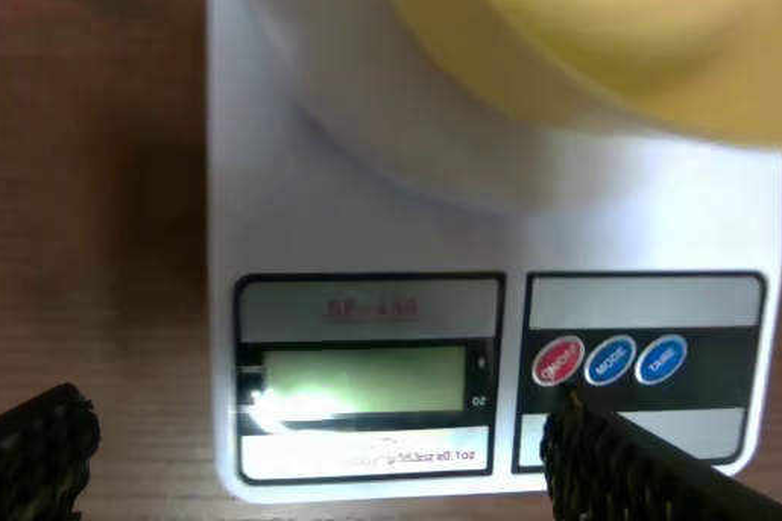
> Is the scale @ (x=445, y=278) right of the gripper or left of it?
right
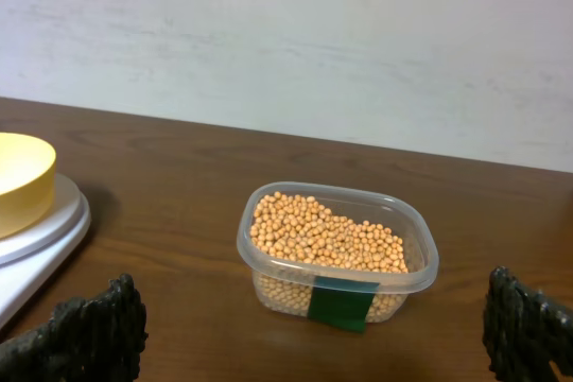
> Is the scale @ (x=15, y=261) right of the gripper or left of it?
left
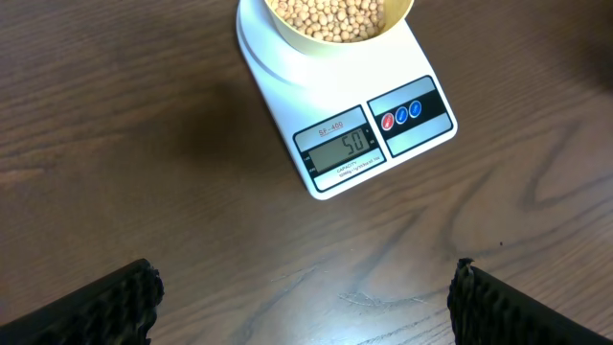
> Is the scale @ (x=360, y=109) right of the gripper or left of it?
right
